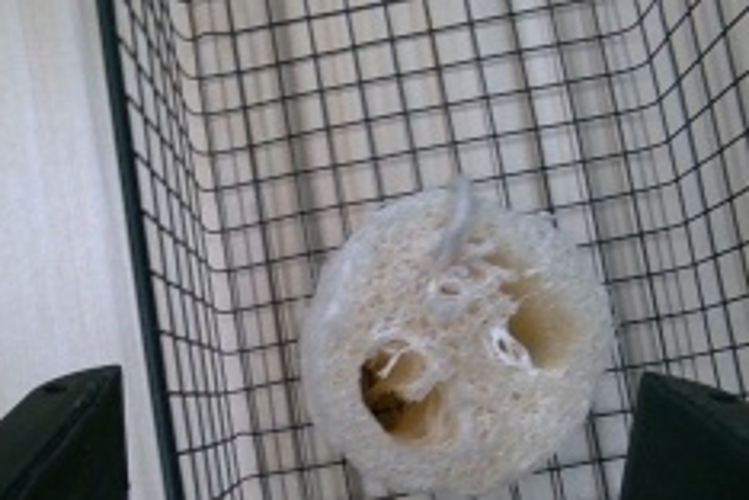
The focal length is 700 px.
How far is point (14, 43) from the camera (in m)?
0.235
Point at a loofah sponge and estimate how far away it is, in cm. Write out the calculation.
Pixel: (456, 325)
Edge pixels: (343, 452), (561, 234)
Size in the image = √((561 - 343)² + (452 - 234)²) = 308 px
Physical size ≈ 6.0 cm
Depth = focal length · physical size / size in the image = 700 · 6.0 / 308 = 13.6 cm
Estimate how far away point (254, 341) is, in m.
0.223
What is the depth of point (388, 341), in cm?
13.7
